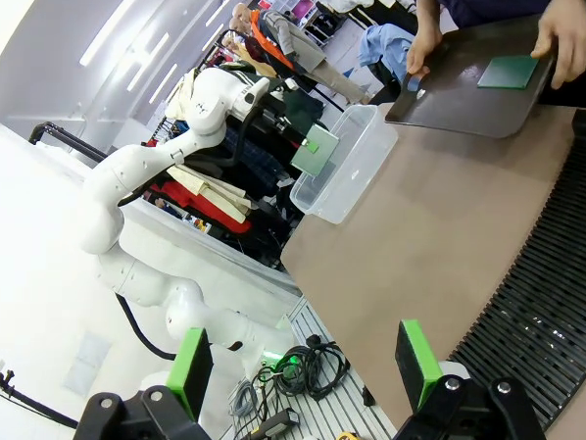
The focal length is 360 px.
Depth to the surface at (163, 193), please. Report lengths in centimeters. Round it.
203 centimeters
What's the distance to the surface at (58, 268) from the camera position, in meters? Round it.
1.74 meters
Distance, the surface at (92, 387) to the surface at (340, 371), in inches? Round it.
80 inches
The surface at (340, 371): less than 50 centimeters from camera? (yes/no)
no
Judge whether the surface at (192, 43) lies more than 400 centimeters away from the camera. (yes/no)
yes
